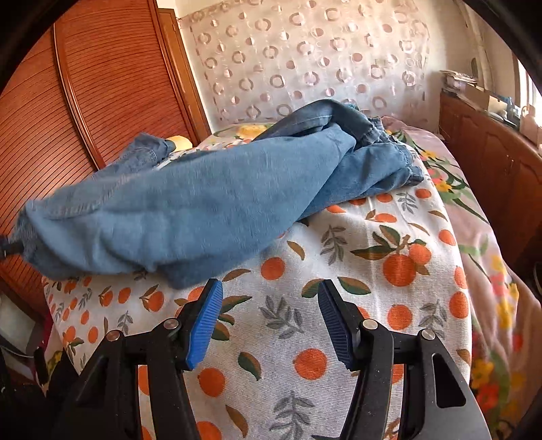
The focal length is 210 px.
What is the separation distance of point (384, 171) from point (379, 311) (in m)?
0.14

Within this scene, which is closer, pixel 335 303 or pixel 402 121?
pixel 335 303

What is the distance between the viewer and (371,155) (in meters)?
0.19

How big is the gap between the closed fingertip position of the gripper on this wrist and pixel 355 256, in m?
0.07

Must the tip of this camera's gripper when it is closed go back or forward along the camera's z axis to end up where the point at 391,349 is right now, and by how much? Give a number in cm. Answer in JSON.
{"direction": "back", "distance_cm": 7.1}

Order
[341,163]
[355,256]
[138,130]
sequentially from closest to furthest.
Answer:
[355,256], [341,163], [138,130]

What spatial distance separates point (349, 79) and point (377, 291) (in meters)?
2.06

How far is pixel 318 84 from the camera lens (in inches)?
62.48

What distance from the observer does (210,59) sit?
158.8cm

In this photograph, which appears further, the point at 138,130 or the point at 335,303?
the point at 138,130

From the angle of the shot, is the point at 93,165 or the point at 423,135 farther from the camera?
the point at 423,135

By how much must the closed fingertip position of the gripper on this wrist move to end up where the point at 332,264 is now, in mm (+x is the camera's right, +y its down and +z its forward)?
(46, -12, 22)

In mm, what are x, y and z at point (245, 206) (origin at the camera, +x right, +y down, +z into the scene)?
(-17, -18, 157)

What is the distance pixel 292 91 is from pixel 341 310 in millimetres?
2134

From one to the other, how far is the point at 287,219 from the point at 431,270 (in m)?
0.12

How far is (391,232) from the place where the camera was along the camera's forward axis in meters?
0.15

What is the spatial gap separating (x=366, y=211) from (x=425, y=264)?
7.5cm

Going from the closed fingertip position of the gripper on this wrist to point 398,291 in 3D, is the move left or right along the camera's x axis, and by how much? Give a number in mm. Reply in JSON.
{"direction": "right", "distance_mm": 84}

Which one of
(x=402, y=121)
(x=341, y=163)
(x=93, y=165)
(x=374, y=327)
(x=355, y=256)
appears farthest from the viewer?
(x=402, y=121)

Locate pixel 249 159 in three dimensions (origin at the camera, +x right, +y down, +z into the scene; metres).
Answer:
(-0.015, -0.056, 0.159)

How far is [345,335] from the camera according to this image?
0.07 meters

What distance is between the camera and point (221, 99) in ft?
6.33

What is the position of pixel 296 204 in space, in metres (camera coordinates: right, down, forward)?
(0.023, -0.021, 0.172)

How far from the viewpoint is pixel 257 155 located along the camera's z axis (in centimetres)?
16.1

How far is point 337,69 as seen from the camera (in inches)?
56.11

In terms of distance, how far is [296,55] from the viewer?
1.42m

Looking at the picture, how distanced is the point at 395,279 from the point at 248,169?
0.13 metres
